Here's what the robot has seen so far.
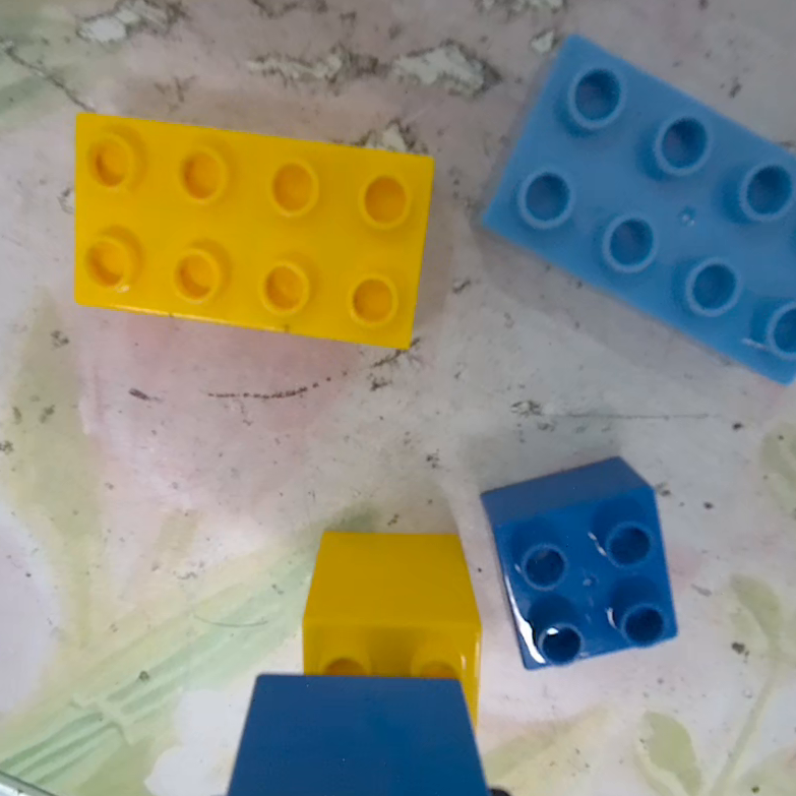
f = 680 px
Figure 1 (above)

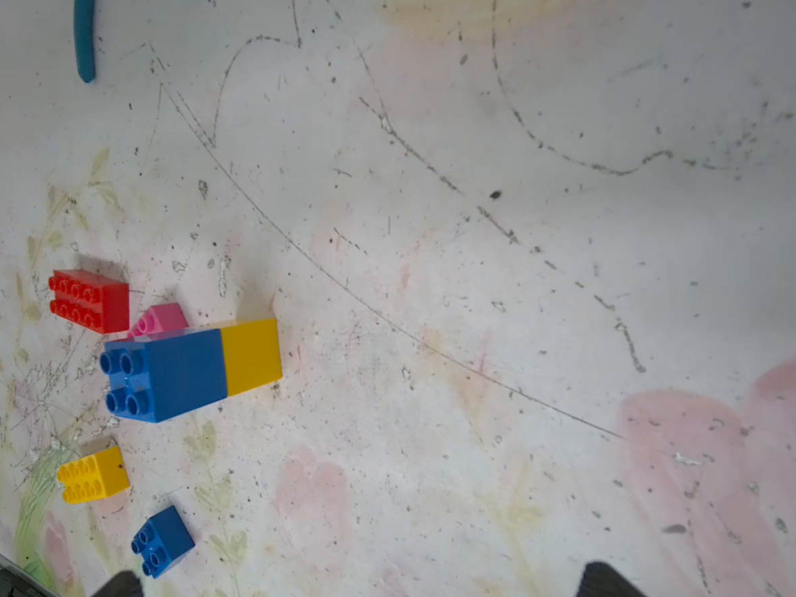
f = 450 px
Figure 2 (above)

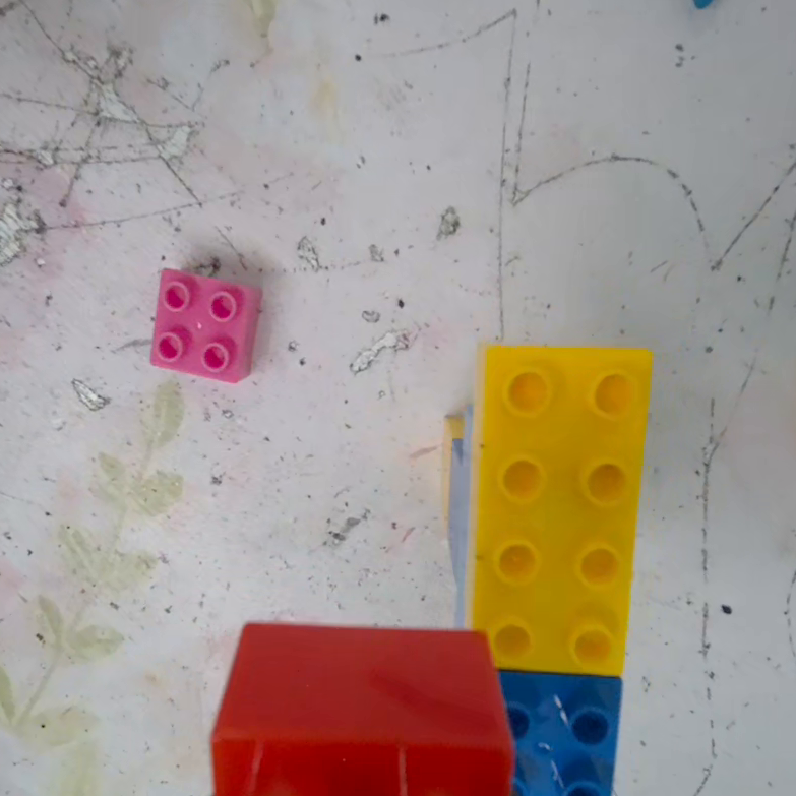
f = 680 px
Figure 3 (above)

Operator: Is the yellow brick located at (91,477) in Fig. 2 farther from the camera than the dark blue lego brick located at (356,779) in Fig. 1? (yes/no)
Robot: yes
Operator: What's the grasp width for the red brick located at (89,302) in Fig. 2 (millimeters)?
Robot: approx. 34 mm
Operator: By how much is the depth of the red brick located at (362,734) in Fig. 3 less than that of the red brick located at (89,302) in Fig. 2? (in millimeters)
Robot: 231 mm
